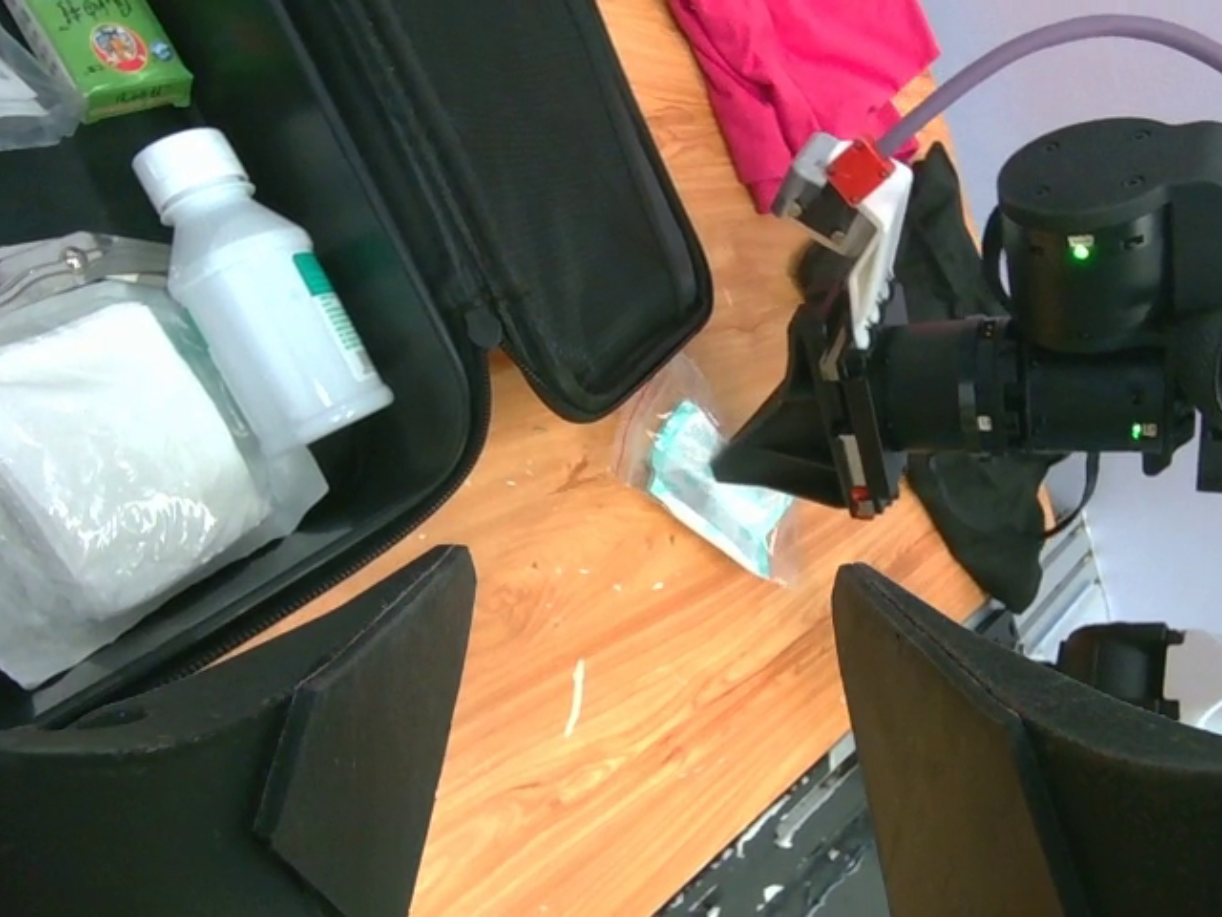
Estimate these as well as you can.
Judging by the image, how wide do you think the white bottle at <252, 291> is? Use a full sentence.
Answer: The white bottle at <252, 291> has a width of 4.0 cm.
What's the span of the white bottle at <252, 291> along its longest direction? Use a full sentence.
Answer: Judging from the image, the white bottle at <252, 291> is about 9.9 cm long.
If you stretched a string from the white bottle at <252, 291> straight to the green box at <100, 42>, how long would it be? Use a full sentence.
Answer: Measured in 3D, the distance from the white bottle at <252, 291> to the green box at <100, 42> is 8.9 cm.
